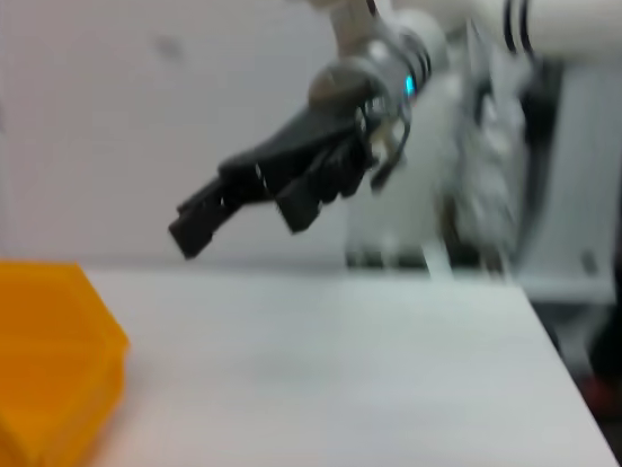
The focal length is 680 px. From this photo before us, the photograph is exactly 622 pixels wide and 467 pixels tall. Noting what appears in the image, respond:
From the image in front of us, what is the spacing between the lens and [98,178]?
789 millimetres

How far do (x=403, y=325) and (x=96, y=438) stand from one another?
1.097ft

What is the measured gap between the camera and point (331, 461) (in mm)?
479

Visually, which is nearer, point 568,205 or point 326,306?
point 326,306

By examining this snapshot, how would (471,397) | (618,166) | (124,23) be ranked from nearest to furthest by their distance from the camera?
1. (471,397)
2. (124,23)
3. (618,166)

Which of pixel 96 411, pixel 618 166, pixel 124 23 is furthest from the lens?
pixel 618 166

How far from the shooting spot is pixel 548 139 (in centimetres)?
100.4

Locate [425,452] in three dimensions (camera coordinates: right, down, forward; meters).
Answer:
(0.082, 0.157, 0.491)

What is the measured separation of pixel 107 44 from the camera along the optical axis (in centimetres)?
75.1

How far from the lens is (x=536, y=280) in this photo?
1065 mm

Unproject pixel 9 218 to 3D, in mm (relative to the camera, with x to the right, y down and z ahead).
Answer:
(-344, -17, 795)

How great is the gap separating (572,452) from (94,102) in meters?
0.591

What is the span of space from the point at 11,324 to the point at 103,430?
0.104m

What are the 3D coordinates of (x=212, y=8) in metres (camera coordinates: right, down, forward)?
(-0.105, -0.240, 0.739)

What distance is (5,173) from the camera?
779 millimetres

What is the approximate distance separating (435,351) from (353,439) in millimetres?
178

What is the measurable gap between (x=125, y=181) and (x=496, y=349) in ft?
1.459

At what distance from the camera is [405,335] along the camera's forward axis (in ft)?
2.267

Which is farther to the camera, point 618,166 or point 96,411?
point 618,166

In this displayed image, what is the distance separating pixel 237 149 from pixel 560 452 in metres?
0.461

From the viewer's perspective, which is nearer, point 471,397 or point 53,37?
point 471,397

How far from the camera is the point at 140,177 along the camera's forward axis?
78.8 cm

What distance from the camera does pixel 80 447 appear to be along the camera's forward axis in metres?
0.425
